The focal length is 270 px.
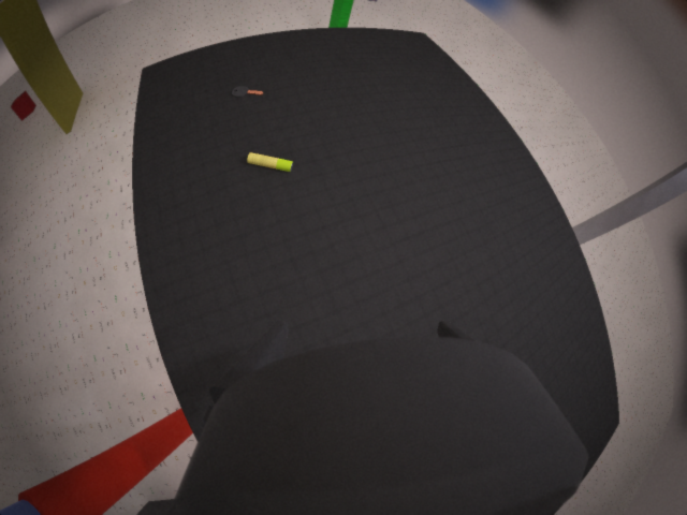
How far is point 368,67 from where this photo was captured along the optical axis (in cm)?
32.2

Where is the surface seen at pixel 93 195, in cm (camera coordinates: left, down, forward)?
(124.3, -30.7, 88.9)

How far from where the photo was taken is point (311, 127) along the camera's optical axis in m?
0.27

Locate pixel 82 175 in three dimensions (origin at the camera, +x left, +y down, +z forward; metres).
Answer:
(1.417, -0.445, 0.898)

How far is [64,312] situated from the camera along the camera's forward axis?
713 millimetres

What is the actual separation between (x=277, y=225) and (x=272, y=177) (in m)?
0.05

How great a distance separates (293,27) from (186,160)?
7.057 ft

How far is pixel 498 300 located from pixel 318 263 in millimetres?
190

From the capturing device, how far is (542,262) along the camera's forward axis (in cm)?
27.6

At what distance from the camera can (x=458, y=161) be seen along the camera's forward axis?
29.2 cm

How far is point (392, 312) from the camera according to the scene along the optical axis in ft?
0.73

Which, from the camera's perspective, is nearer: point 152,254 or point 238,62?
point 152,254

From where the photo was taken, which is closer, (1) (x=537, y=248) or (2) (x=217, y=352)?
(2) (x=217, y=352)

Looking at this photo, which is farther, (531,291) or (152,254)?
(531,291)

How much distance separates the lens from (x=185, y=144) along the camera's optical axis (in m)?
0.23

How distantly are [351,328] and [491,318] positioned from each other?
0.15 m

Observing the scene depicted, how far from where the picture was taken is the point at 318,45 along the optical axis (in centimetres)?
32.3
